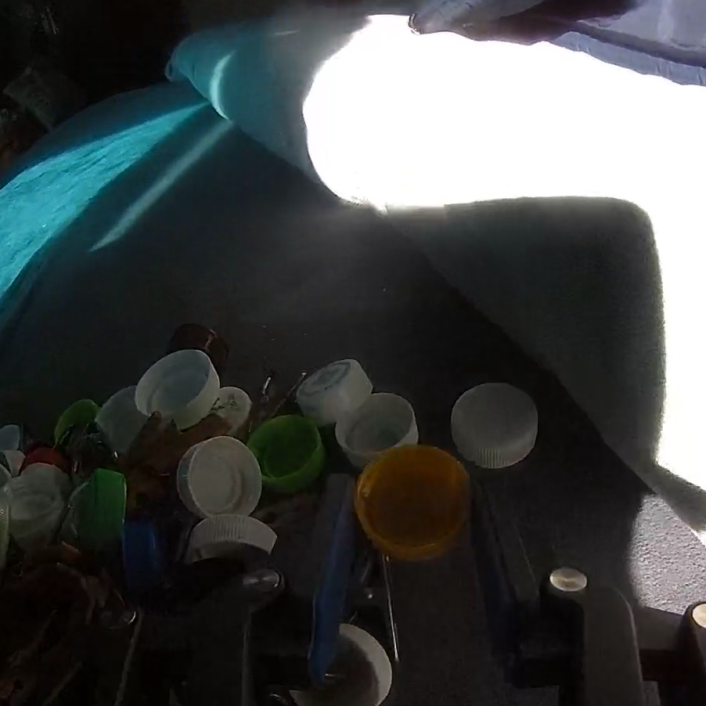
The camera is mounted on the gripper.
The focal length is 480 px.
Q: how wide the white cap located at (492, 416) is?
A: About 1.2 in across.
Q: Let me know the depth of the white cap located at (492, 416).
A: Looks like 6.9 in.
